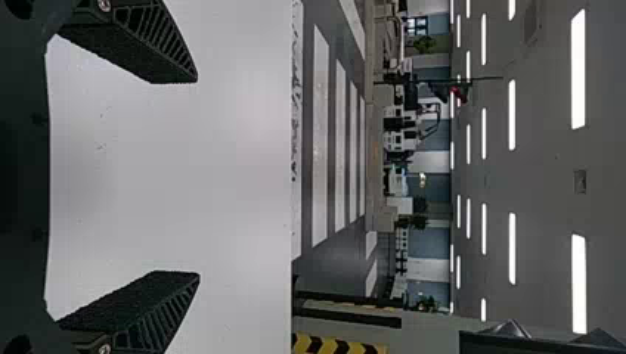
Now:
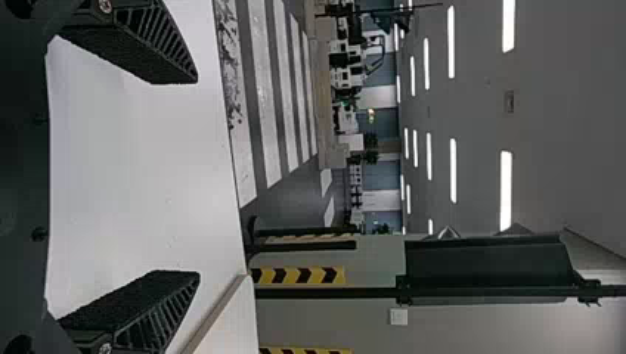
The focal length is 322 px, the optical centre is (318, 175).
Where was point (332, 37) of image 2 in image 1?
[389, 103]
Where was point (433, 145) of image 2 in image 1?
[489, 217]
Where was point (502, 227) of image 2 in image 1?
[576, 326]
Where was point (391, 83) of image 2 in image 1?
[445, 149]
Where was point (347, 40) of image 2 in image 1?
[403, 106]
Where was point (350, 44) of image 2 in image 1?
[405, 110]
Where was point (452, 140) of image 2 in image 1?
[511, 215]
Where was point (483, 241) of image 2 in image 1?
[556, 345]
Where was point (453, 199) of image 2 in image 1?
[512, 280]
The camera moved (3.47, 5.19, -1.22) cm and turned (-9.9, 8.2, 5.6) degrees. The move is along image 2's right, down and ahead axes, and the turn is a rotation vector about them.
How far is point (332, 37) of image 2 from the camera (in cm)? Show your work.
Match in image 1: (389, 103)
Lens distortion: small
With the camera's turn undone = (389, 103) rotated by (9.9, -8.2, -5.6) degrees = (334, 39)
Disparity in x = 334 − 332 = 2 px, too small to triangulate
Depth by eye ≈ 651.5 cm
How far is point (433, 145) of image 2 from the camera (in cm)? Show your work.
Match in image 1: (489, 217)
Lens distortion: small
With the camera's turn undone = (489, 217) rotated by (9.9, -8.2, -5.6) degrees = (434, 147)
Disparity in y = 147 − 145 = 2 px, too small to triangulate
Depth by eye ≈ 792.8 cm
